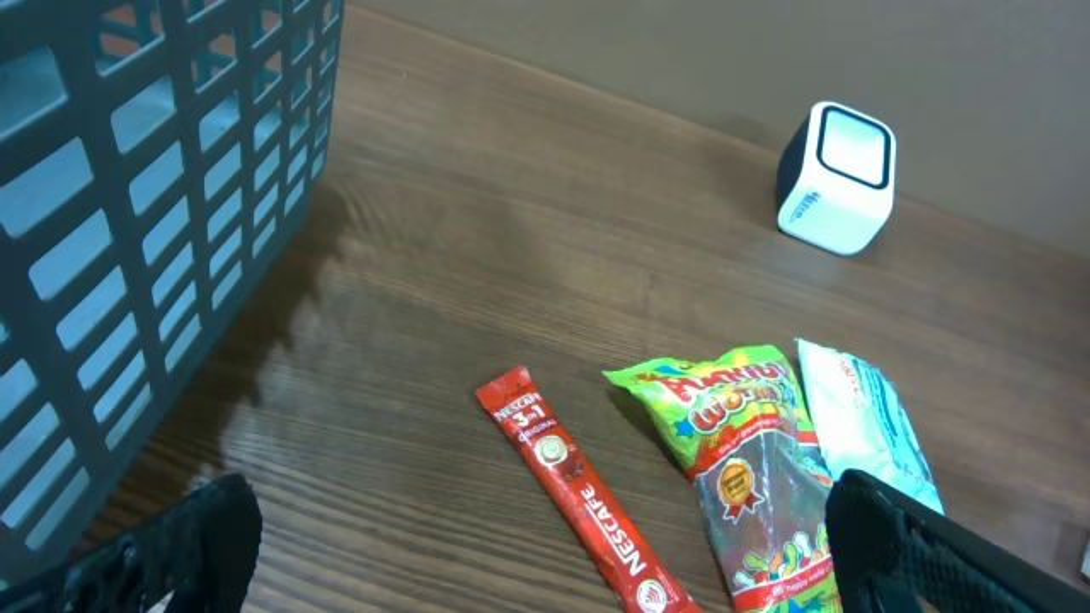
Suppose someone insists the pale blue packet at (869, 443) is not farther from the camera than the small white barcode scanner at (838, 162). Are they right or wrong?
Right.
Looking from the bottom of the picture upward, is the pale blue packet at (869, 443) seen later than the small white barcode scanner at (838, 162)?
No.
